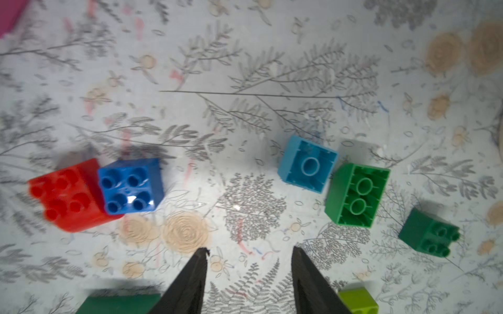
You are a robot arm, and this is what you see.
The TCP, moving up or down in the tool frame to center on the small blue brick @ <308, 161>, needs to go 26 millimeters up.
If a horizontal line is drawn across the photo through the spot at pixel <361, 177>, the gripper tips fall below it.
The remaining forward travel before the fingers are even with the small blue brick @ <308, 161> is 53 millimeters.
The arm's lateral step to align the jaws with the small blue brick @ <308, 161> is 43 millimeters to the right.
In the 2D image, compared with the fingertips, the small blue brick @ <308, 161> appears higher.
